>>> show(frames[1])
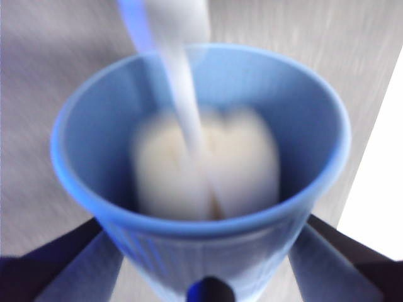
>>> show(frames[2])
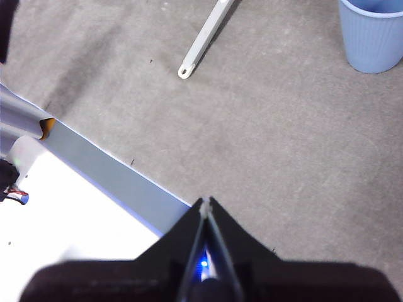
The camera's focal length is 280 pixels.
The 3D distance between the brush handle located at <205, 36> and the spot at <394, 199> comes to 0.30m.
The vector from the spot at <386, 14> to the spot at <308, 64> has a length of 0.13m.
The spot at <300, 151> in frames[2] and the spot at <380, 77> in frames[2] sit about 0.11m from each other.
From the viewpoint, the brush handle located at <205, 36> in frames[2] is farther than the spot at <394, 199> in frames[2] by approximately 0.12m.
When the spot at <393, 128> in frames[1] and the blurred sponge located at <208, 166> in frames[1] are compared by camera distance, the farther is the spot at <393, 128> in frames[1].
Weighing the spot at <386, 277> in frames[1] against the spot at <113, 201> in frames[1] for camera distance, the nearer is the spot at <386, 277> in frames[1].
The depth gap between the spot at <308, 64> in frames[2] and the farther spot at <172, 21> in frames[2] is 0.10m.
